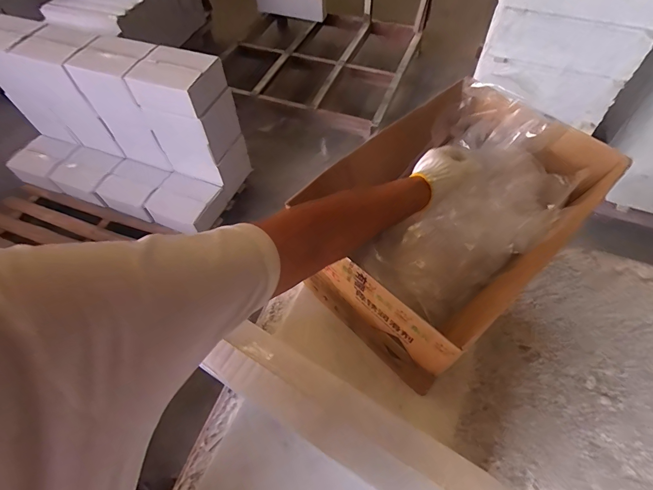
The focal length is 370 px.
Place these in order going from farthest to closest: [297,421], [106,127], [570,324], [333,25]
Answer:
[333,25], [106,127], [570,324], [297,421]

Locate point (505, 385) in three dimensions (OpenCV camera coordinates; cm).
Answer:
(27.7, 21.8, 57.2)

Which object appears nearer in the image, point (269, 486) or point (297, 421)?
point (297, 421)

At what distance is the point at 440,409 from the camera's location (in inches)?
22.04

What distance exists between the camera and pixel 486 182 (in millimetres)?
579

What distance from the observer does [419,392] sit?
56.5 cm

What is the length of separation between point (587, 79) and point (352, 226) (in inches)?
53.55

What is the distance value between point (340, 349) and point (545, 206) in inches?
15.54

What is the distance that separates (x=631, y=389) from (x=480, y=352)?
0.23m

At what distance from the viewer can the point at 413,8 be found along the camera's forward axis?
96.28 inches

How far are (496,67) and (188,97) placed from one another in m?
1.13

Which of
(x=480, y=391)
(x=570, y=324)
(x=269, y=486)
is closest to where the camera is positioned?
(x=269, y=486)

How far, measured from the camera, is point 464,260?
56.7 cm

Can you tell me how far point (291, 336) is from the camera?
0.62 metres

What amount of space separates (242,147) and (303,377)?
1.40m

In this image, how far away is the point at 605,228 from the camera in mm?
1621

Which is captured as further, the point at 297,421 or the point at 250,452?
the point at 250,452

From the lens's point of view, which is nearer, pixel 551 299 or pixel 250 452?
pixel 250 452

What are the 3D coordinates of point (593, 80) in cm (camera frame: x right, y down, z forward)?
(92.2, -56.9, 127.1)

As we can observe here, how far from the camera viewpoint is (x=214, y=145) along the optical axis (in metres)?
1.55

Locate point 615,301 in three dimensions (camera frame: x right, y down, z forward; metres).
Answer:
(0.508, 0.100, 0.646)

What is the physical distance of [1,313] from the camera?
0.513ft

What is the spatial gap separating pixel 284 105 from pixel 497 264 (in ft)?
5.81
